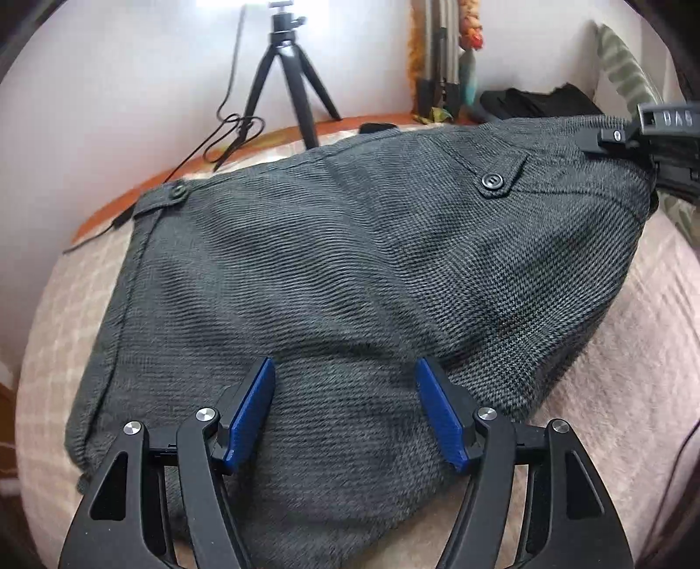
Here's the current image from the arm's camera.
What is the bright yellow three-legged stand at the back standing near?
The three-legged stand is black, not yellow, and it stands near the wall by a loose cable.
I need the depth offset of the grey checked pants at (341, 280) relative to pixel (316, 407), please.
Close to 3.7 cm.
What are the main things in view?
Dark grey garment, small stand with three legs, black cable, striped cushion, gripper jaws
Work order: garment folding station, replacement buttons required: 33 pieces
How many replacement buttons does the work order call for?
The work order calls for 33 pieces.
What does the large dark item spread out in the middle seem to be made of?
It seems to be made of woven fabric.
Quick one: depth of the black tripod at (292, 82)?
It's about 22.3 cm away.
